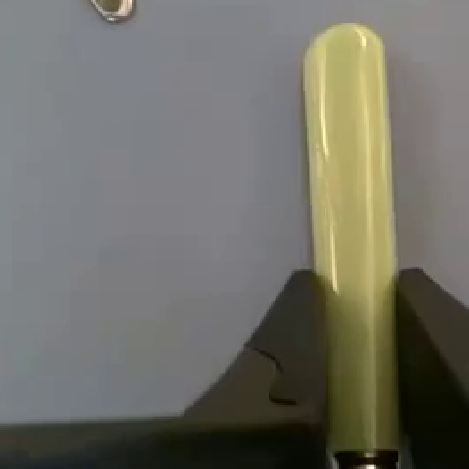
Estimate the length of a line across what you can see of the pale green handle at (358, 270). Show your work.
Actual size ≈ 1.4 cm
Edges: (314, 273), (396, 269)
Apparent size = sqrt((396 - 314)^2 + (273 - 269)^2) = 82 px
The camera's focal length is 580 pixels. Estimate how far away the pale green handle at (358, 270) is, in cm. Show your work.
Distance = focal length * actual size / apparent size = 580 * 1.4 / 82 = 9.9 cm
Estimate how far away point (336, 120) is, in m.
0.102
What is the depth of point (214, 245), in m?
0.104
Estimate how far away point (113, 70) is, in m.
0.124
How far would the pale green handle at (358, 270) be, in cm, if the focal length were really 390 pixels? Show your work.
Distance = focal length * actual size / apparent size = 390 * 1.4 / 82 = 6.7 cm
